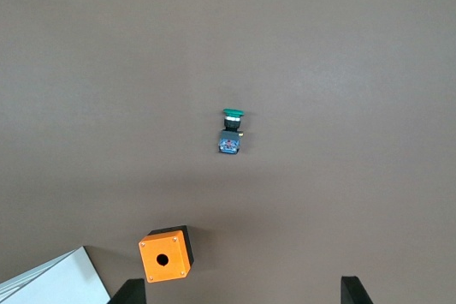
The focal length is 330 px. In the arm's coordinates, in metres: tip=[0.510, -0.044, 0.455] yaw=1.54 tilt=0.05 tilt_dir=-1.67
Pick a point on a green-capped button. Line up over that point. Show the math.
Green-capped button: at (230, 132)
Where the gripper would land: (269, 166)
Offset right in the picture ≈ -0.068 m
Offset up in the picture ≈ 0.066 m
Picture right, in the arm's axes = (cos(yaw), sin(yaw)) = (cos(1.54), sin(1.54)) = (0.031, 1.000)
Picture up, in the arm's axes = (-sin(yaw), cos(yaw)) = (-1.000, 0.031)
Move = offset right × picture right + offset up × picture up = -0.068 × (0.031, 1.000) + 0.066 × (-1.000, 0.031) = (-0.068, -0.066) m
Target = tip + move = (0.510, -0.044) + (-0.068, -0.066) = (0.442, -0.110) m
Distance to move = √((-0.068)² + (-0.066)²) = 0.095 m
Lined up before moving (within 0.02 m)? 0.095 ≥ 0.02, so no
